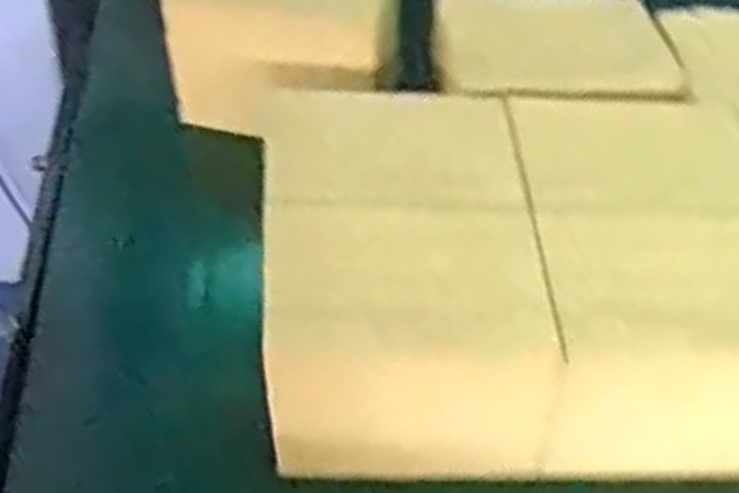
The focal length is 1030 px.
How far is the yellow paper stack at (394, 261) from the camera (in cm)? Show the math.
Endpoints: (411, 95), (411, 478)
Real size ≈ 24.7 cm
Size in the image = 478 - 95 = 383 px
Distance from the camera = focal length · real size / size in the image = 1030 · 24.7 / 383 = 66.4 cm
